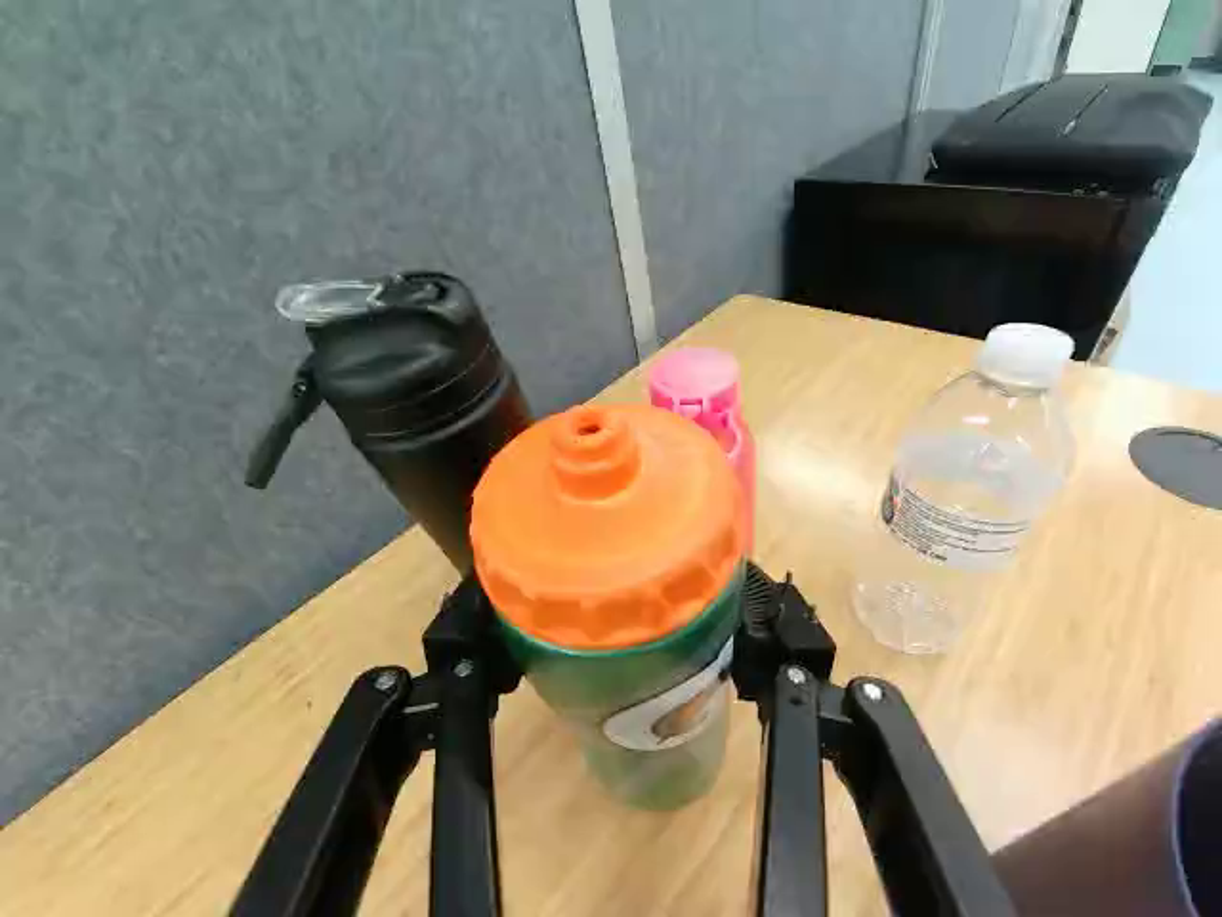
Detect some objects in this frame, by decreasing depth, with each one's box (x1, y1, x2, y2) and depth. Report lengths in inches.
black bag: [928, 75, 1212, 193]; 20.4 in
pink bottle: [649, 348, 756, 550]; 9.1 in
clear plastic water bottle: [853, 325, 1073, 653]; 7.6 in
black water bottle: [246, 273, 531, 571]; 6.3 in

